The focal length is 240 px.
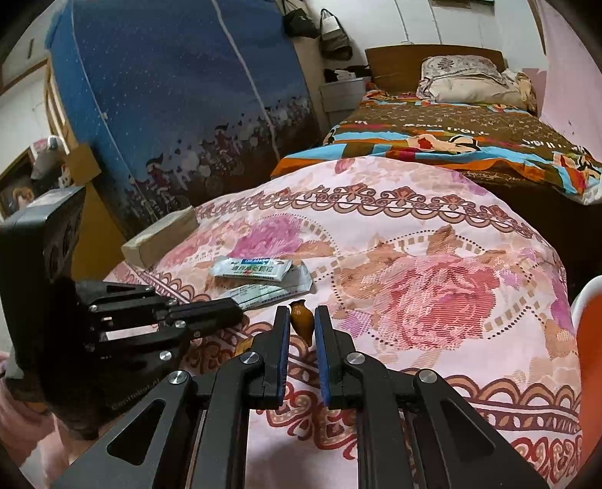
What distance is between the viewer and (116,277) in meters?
0.288

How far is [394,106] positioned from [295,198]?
1512 mm

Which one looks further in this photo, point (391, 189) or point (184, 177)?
point (184, 177)

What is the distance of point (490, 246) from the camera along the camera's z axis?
133mm

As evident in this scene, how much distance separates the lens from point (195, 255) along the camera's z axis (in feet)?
0.837

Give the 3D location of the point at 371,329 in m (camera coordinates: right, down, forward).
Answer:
(0.041, 0.050, 0.128)

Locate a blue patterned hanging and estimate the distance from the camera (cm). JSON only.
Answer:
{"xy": [178, 92], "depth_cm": 70.5}

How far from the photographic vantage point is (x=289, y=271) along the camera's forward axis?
0.170 meters

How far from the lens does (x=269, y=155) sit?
4.038ft

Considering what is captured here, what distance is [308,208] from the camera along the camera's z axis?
23.4 cm

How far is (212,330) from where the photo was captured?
0.456ft

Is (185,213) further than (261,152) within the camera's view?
No

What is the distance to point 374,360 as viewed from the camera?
75mm

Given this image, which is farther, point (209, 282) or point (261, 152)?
point (261, 152)

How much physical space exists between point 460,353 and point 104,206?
1056 millimetres

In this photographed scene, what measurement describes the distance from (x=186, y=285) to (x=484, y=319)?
9.43 inches

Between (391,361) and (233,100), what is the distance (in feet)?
3.922

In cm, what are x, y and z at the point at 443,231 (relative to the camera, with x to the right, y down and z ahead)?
(11.2, -1.1, 16.1)

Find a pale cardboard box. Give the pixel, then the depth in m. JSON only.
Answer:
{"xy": [159, 241], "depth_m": 0.307}
